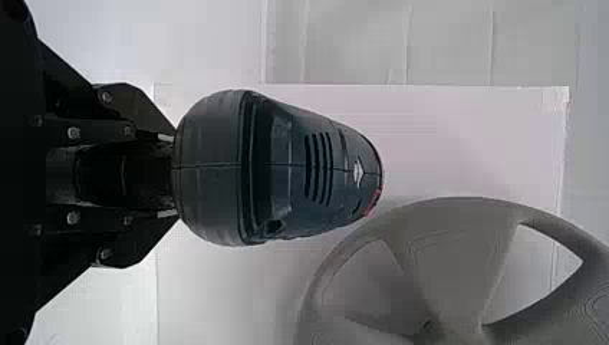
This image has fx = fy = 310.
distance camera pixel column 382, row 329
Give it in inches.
12.2in
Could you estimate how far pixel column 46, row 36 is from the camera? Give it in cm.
19.7cm
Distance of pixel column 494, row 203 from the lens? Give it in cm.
23.9cm
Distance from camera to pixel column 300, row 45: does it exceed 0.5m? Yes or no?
Yes
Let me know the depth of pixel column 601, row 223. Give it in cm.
85.2cm
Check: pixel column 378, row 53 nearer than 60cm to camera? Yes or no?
No
